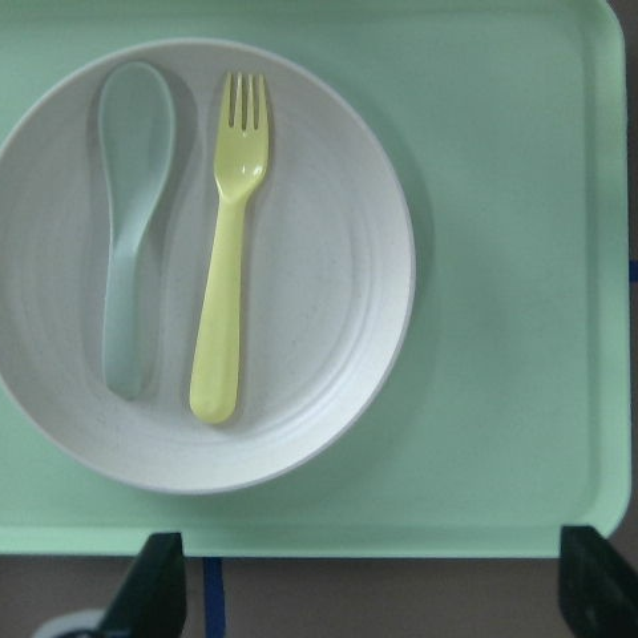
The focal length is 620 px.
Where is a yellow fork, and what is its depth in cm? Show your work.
Position in the image: (241, 162)
Edge pixels: (208, 421), (252, 74)
Span in the image = sqrt((252 - 208)^2 + (421 - 74)^2) = 350 px
True span ≈ 16.1 cm
Depth = focal length * true span / span in the image = 620 * 16.1 / 350 = 28.5 cm
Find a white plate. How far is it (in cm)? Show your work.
Position in the image: (328, 239)
Edge pixels: (33, 106), (350, 423)
Span in the image = sqrt((350 - 33)^2 + (423 - 106)^2) = 448 px
True span ≈ 19.7 cm
Depth = focal length * true span / span in the image = 620 * 19.7 / 448 = 27.3 cm
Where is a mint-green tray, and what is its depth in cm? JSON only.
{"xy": [492, 441], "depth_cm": 29.3}
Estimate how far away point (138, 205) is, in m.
0.287
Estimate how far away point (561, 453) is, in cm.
29.2
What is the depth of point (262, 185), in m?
0.294
